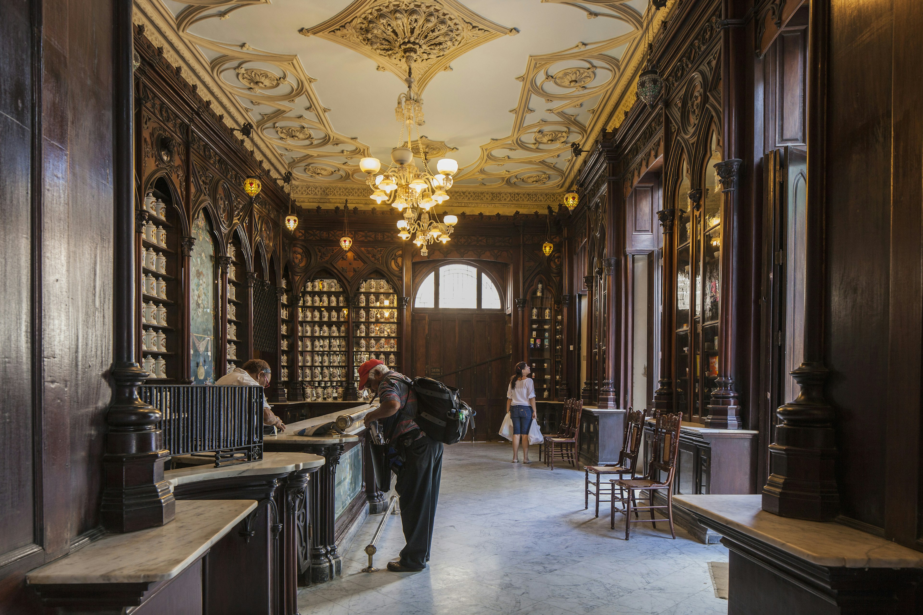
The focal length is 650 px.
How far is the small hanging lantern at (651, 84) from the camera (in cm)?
559.0
